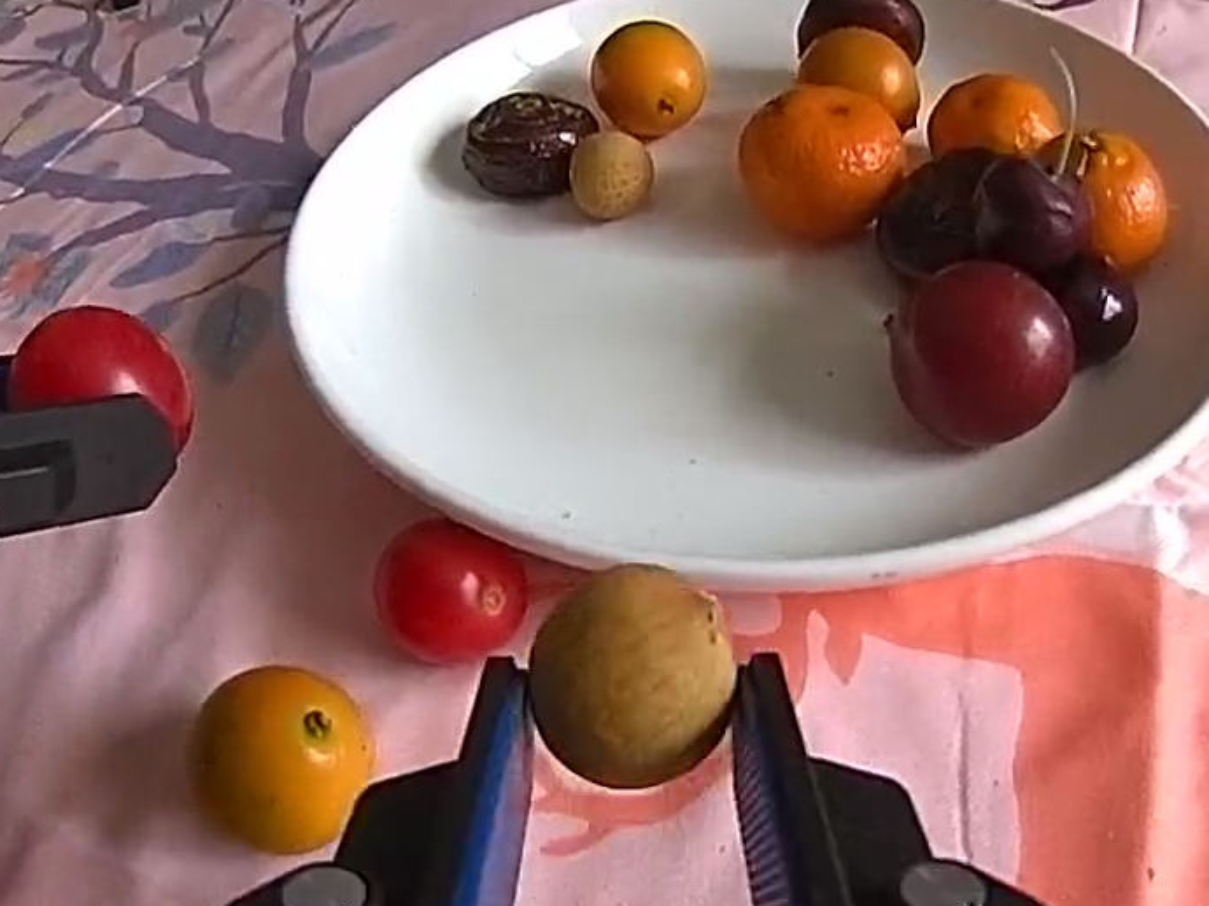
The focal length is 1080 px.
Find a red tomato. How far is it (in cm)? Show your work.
Position in the image: (449, 589)
Edge pixels: (422, 658), (476, 532)
Size in the image = sqrt((476 - 422)**2 + (658 - 532)**2) = 137 px
Real size ~ 2.7 cm
Depth = focal length * real size / size in the image = 1080 * 2.7 / 137 = 21.3 cm
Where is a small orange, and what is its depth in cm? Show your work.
Position in the image: (819, 162)
Edge pixels: (766, 105), (875, 214)
Size in the image = sqrt((875 - 766)**2 + (214 - 105)**2) = 154 px
Real size ~ 4.1 cm
Depth = focal length * real size / size in the image = 1080 * 4.1 / 154 = 28.8 cm
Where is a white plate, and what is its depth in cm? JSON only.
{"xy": [671, 384], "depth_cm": 26.2}
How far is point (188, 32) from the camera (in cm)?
48.6
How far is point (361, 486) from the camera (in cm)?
25.7
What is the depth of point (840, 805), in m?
0.091
